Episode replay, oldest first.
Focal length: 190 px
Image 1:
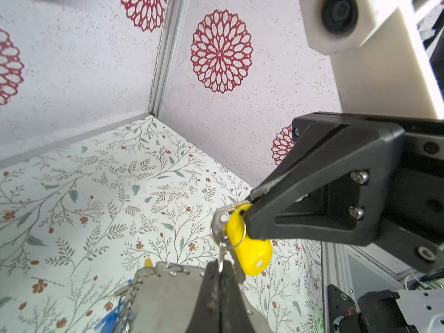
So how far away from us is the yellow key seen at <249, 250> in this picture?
approximately 10.5 centimetres
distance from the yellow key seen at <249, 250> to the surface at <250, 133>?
approximately 56.5 centimetres
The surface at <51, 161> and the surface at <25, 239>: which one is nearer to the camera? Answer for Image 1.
the surface at <25, 239>
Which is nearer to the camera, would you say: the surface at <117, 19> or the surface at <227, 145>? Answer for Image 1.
the surface at <117, 19>
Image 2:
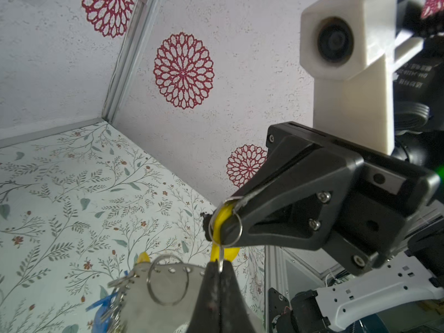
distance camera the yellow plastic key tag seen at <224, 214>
approximately 10.3 centimetres
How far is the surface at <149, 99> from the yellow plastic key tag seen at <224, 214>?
approximately 65.9 centimetres
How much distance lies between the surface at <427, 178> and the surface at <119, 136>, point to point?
approximately 71.0 centimetres
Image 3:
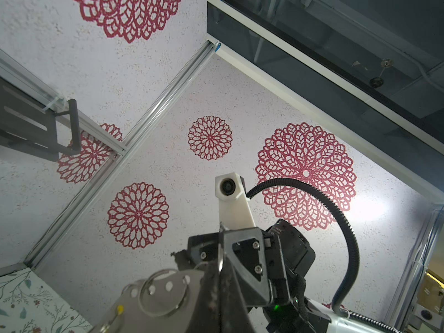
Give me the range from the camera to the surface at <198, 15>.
approximately 63.4 centimetres
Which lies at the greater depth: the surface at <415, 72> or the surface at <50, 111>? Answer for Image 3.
the surface at <415, 72>
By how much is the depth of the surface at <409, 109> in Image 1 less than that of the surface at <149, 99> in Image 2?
55.5 centimetres
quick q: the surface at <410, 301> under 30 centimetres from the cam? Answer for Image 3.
no
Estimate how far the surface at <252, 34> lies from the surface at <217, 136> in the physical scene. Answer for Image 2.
approximately 30.1 centimetres
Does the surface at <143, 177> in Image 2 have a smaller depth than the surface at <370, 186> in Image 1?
no
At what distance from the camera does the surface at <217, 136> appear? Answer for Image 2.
approximately 65.7 centimetres
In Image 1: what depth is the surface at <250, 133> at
approximately 64.4 centimetres
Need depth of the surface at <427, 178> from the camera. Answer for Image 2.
approximately 9.4 centimetres
